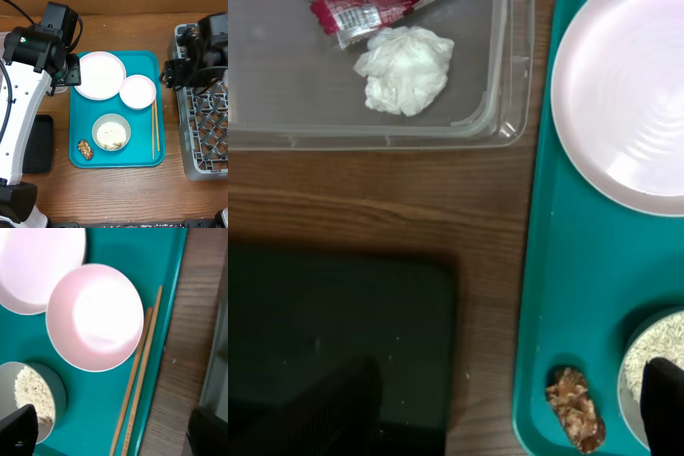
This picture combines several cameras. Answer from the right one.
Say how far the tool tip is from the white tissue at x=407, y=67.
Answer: 0.267 m
